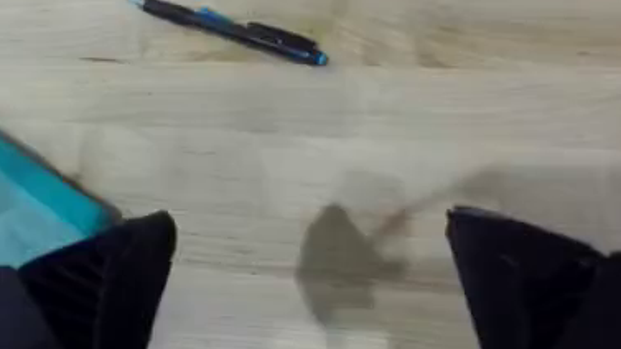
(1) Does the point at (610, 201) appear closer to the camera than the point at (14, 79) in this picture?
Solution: Yes.
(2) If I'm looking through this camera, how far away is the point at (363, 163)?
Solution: 14.7 inches.
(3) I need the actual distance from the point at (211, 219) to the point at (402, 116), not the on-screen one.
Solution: 5.5 inches.
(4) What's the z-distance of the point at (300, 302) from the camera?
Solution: 14.8 inches.
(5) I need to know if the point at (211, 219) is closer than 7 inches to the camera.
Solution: No.
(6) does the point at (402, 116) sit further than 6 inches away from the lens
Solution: Yes.
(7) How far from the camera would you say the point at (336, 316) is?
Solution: 14.6 inches.
